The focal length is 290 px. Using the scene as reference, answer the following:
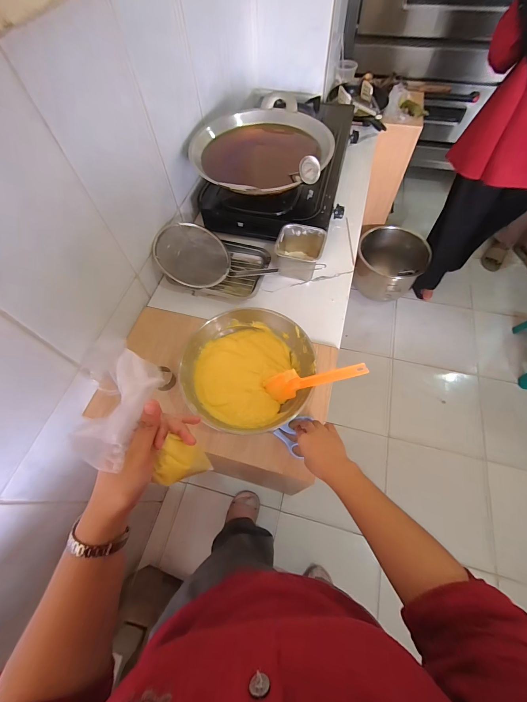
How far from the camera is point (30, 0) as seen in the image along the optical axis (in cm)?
37.7

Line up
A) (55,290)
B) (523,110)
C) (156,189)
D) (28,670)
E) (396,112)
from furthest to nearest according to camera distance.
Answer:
(396,112), (523,110), (156,189), (55,290), (28,670)

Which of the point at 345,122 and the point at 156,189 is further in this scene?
the point at 345,122

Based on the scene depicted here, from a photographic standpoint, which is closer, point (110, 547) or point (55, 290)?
point (110, 547)

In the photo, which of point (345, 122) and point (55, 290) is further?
point (345, 122)

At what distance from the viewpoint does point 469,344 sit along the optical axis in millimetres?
1489

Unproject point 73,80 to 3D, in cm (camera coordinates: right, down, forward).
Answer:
(-28.1, -39.9, 42.4)

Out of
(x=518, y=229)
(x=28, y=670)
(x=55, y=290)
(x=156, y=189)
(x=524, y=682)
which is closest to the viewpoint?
(x=524, y=682)

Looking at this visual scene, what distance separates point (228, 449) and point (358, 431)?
3.158ft

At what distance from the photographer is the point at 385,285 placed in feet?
4.633

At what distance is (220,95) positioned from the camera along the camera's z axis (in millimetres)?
861

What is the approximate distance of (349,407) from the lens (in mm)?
1433

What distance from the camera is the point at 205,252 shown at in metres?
0.796

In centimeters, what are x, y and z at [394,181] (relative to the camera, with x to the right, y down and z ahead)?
(56.6, -73.3, 123.8)

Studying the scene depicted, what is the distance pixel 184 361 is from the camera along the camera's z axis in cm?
56.4

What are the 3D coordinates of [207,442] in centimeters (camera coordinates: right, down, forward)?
(-11.1, 18.1, 57.0)

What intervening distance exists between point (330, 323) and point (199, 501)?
94.7 cm

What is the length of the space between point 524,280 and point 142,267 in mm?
1981

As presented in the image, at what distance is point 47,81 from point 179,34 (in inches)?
16.60

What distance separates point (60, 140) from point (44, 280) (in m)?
0.212

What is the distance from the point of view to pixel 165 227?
0.753 meters

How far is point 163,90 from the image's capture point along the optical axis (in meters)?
0.625

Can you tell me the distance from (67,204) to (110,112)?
193mm
